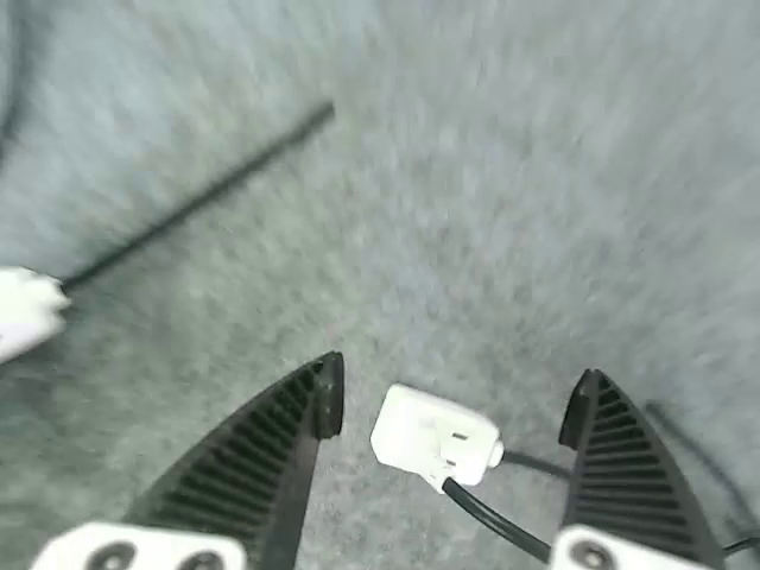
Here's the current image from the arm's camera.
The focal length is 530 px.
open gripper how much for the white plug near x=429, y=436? 3.4 centimeters
